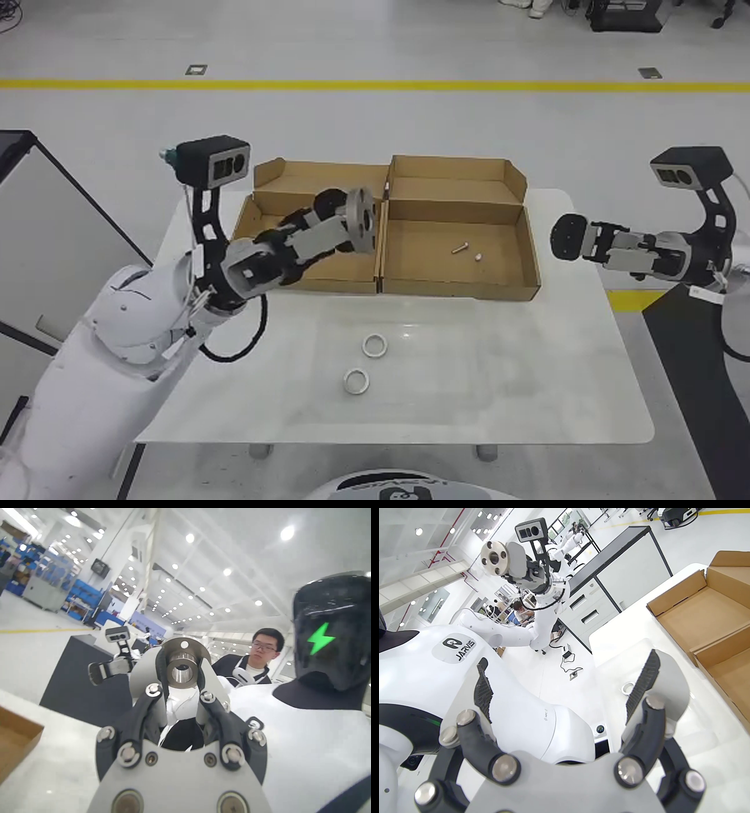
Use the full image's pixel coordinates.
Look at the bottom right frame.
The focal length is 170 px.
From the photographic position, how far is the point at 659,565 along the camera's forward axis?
92.3 cm

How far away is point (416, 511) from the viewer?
11.419ft

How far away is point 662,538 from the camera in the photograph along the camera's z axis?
2798mm

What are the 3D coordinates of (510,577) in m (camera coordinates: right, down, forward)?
(-0.115, -0.173, 0.342)

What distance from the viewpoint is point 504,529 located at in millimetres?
4699

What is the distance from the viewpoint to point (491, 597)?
5786mm

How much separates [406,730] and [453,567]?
6.79 metres

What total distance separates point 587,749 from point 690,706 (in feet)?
1.08

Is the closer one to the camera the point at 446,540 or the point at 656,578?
the point at 656,578

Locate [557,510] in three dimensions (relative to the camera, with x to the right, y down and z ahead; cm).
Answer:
(-20.8, -410.8, 426.5)

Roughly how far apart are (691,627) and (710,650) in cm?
17.2

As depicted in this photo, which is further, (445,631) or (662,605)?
(662,605)

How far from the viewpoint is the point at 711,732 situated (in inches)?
12.48

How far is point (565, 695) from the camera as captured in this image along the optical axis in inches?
81.51

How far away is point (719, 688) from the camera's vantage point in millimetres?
312

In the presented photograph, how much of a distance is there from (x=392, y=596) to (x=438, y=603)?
1.73m

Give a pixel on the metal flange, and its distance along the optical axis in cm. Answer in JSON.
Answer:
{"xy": [494, 557], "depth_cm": 28.1}

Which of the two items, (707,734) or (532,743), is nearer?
(707,734)
